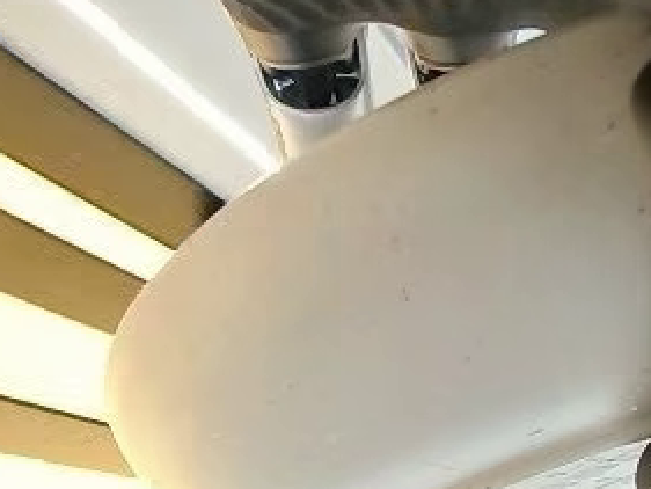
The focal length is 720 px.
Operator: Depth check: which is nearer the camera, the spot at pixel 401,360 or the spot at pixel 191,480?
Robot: spot at pixel 401,360
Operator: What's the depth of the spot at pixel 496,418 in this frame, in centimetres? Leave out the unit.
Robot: 10
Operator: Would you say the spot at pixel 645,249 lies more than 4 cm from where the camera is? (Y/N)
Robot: Y.
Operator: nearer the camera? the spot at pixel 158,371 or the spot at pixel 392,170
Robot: spot at pixel 392,170
